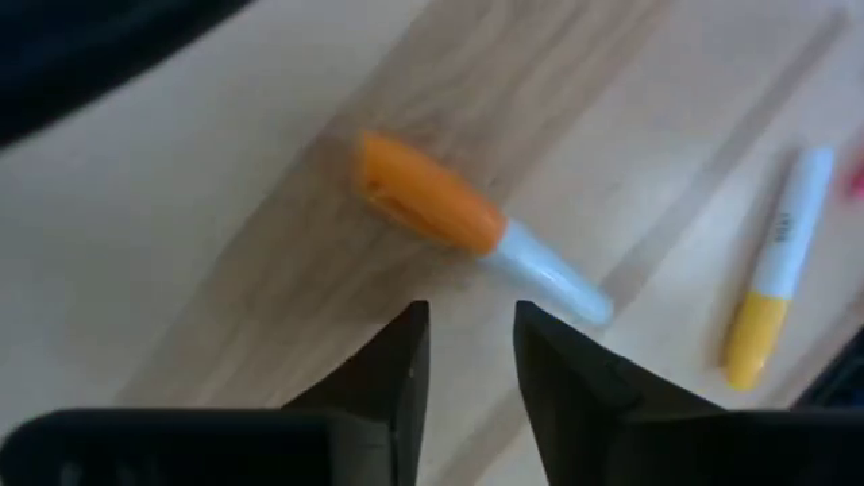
The side-to-side move that centers the gripper on the orange marker is 3 mm left.
Seen from the hand camera, aiming at the orange marker calls for a shift up.
